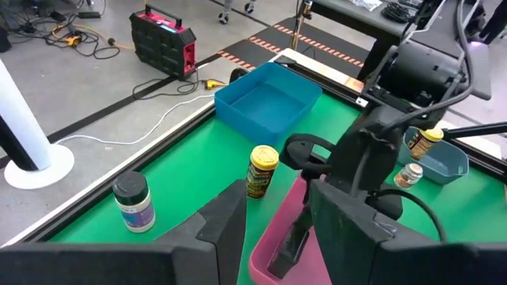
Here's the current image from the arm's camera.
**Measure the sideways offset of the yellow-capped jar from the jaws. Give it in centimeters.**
left by 0.1 cm

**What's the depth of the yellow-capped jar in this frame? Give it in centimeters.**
44.0 cm

